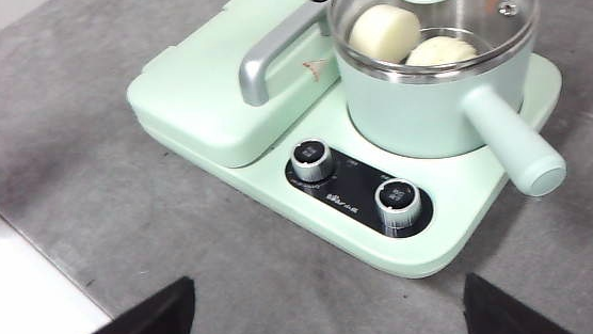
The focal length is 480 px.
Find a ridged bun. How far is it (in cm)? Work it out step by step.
Pixel: (443, 51)
Edges: (412, 51), (476, 51)
Apparent size = 476 - 412 = 64 px
Actual size ≈ 5.0 cm
Depth = focal length × actual size / apparent size = 480 × 5.0 / 64 = 37.5 cm
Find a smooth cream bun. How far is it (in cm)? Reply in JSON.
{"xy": [384, 31], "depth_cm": 39.7}
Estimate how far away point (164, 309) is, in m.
0.102
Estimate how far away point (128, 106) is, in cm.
59.9
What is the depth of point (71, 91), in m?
0.641
